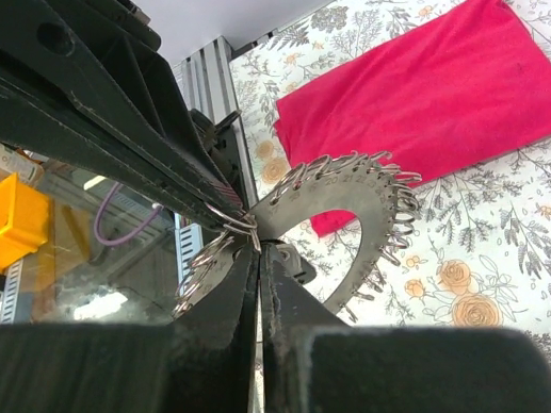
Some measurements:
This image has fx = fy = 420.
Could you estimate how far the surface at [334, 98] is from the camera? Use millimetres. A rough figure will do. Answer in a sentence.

The surface at [334, 98] lies at roughly 529 mm from the camera.

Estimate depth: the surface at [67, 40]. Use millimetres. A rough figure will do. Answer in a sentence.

The camera is separated from the surface at [67, 40] by 116 mm.

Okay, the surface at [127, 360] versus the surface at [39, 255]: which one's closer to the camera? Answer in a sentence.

Between the surface at [127, 360] and the surface at [39, 255], the one that comes first in depth is the surface at [127, 360].

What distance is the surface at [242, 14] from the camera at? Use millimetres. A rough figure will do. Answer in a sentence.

The surface at [242, 14] appears at a camera distance of 705 mm.

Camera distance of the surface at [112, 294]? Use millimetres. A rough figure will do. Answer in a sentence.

From the viewpoint of this photo, the surface at [112, 294] is 592 mm away.

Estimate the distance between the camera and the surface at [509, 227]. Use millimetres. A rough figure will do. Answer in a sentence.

In camera coordinates, the surface at [509, 227] has a depth of 394 mm.

